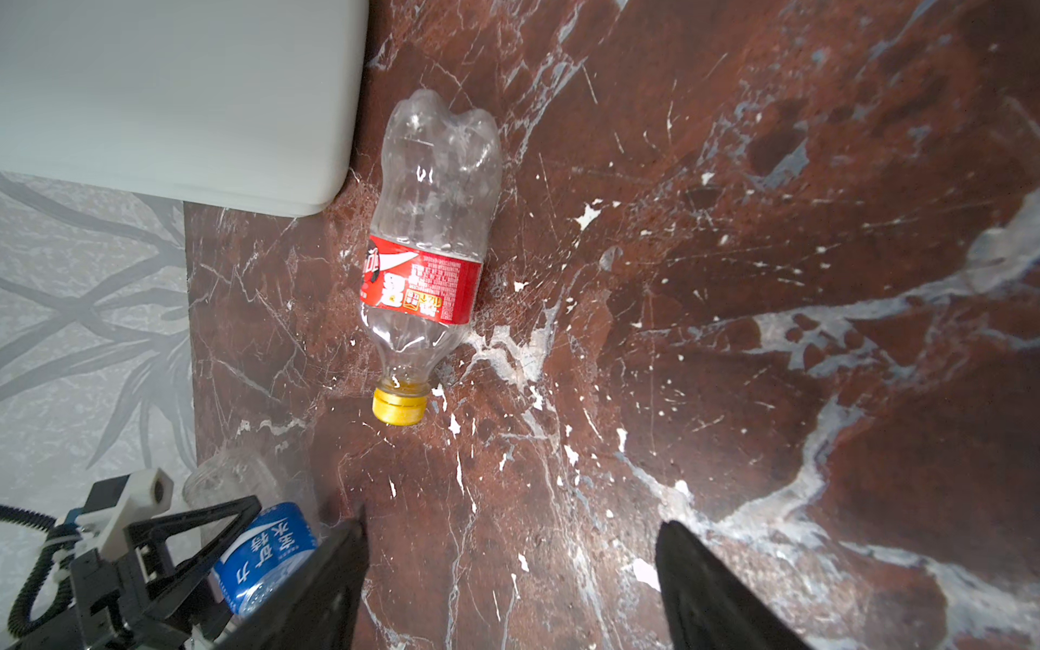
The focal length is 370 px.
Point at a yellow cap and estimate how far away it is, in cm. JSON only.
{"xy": [395, 409], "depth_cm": 20.2}
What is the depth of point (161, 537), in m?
0.267
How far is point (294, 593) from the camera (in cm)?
6.9
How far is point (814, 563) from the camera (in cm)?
12.7
